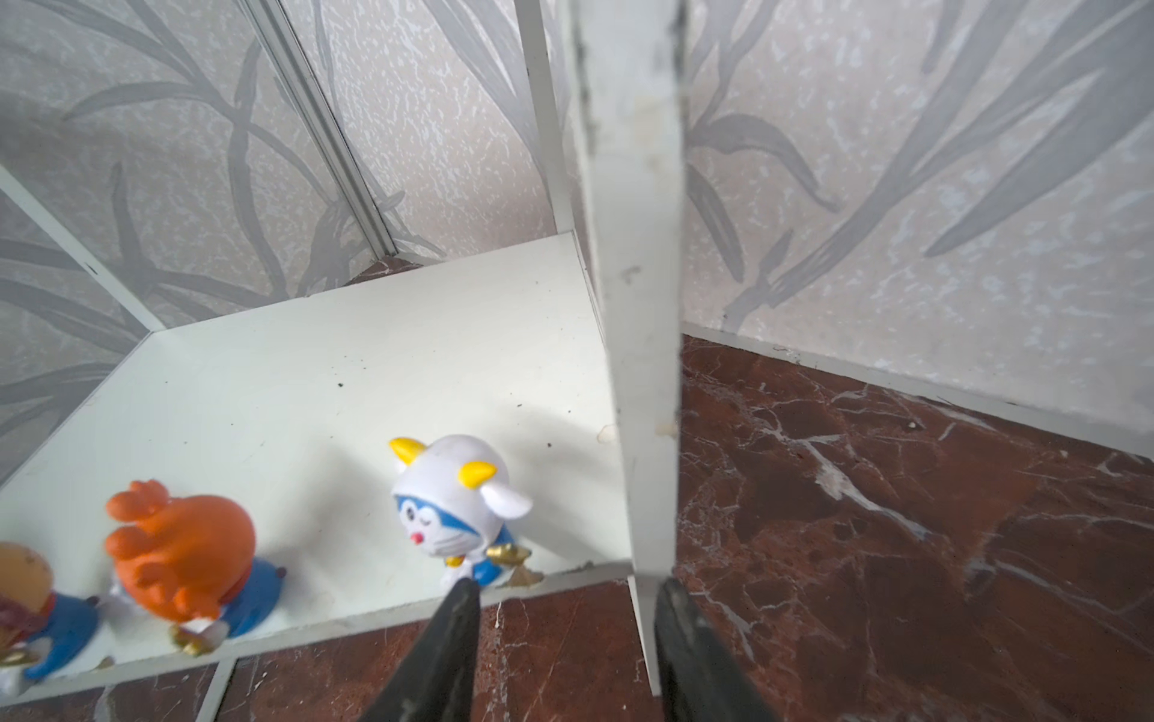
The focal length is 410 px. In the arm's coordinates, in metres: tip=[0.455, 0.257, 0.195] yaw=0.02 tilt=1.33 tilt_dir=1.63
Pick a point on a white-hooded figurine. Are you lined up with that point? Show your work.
White-hooded figurine: pixel (454, 494)
Going straight down, the gripper lands at: (571, 627)
Gap right in the image ≈ -0.020 m
Gap up in the image ≈ 0.014 m
Image right, in the arm's axes = (cos(yaw), sin(yaw)) = (cos(0.02), sin(0.02)) = (1.000, 0.020)
Image up, in the arm's axes = (-sin(yaw), cos(yaw)) = (-0.020, 1.000)
Move = gap right × image right + gap up × image up = -0.020 × (1.000, 0.020) + 0.014 × (-0.020, 1.000) = (-0.020, 0.014) m
Goal = tip + move = (0.455, 0.257) + (-0.020, 0.014) = (0.435, 0.271) m
Distance to move = √((-0.020)² + 0.014²) = 0.024 m
Lined up (within 0.02 m)? 0.024 ≥ 0.02, so no
